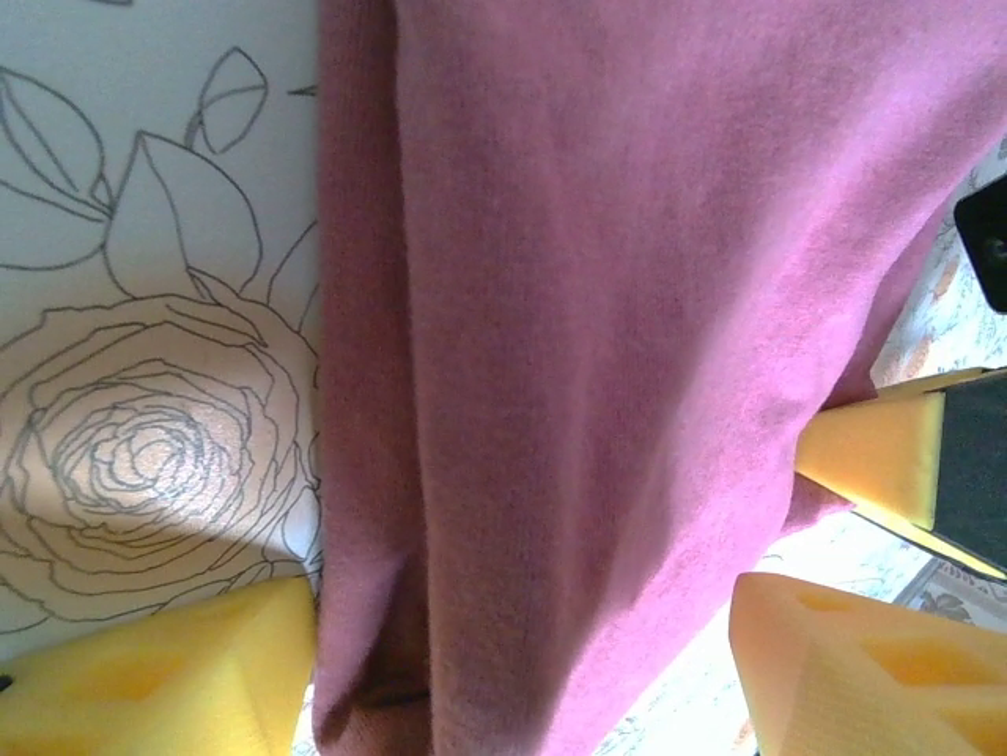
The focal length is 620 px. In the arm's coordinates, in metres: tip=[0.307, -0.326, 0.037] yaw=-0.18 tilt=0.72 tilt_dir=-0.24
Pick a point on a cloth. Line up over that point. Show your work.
Cloth: pixel (627, 232)
Where the gripper would land: (517, 600)
Offset right in the picture ≈ 0.033 m
Offset up in the picture ≈ 0.049 m
Picture right, in the arm's axes = (cos(yaw), sin(yaw)) = (cos(-0.18), sin(-0.18)) = (0.984, -0.179)
Picture up, in the arm's axes = (-sin(yaw), cos(yaw)) = (0.179, 0.984)
Move = offset right × picture right + offset up × picture up = 0.033 × (0.984, -0.179) + 0.049 × (0.179, 0.984) = (0.041, 0.042) m
Target = tip + move = (0.307, -0.326) + (0.041, 0.042) = (0.348, -0.284) m
Length of the move = √(0.041² + 0.042²) = 0.059 m
Lined up before the move (within 0.02 m)? 0.059 ≥ 0.02, so no
